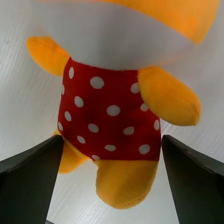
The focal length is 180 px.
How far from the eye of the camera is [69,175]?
20.4cm

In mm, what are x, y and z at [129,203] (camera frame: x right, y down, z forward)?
(12, 64, 126)

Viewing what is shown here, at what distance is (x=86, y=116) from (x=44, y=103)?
0.273 feet

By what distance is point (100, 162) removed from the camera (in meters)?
0.13

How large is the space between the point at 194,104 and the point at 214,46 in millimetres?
98

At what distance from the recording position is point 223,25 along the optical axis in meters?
0.16

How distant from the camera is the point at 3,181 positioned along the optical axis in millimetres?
70

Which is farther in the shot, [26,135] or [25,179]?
[26,135]

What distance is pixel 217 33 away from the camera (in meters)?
0.16

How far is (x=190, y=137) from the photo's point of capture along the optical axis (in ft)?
0.61

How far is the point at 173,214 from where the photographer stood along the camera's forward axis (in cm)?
21.2

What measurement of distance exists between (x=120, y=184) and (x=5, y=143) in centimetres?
14.2

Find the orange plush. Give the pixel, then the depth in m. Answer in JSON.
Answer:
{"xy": [110, 112], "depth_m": 0.112}

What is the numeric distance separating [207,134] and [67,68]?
151 millimetres

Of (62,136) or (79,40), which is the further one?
(62,136)

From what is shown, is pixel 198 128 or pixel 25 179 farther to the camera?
pixel 198 128

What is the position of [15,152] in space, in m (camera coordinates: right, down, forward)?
(-0.105, 0.044, 0.199)

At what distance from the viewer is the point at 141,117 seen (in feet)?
0.38
